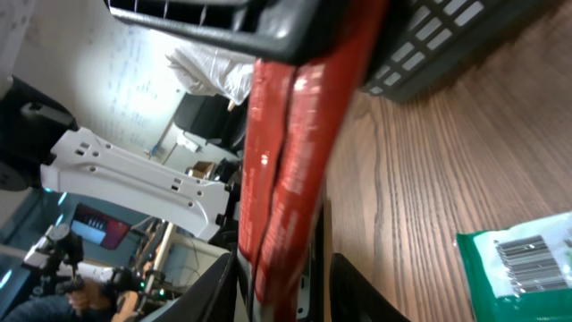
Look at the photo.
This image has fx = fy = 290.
The TCP reaches the barcode at 534,274 after a tool-frame translation of 17.9 centimeters to the right, 8.8 centimeters down and 8.2 centimeters forward.
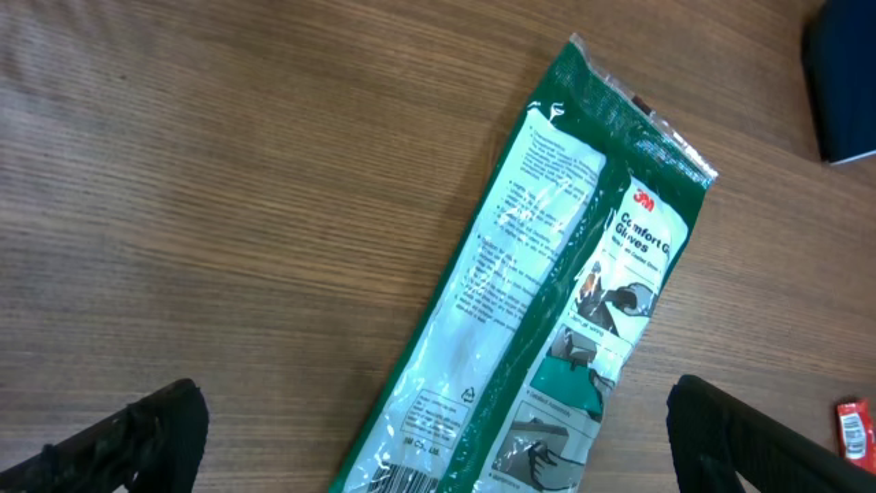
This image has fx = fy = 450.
The TCP reaches the long green packet at 485,419 after a tool-frame translation of 2.4 centimeters to the right, 10.7 centimeters down and 9.4 centimeters forward.
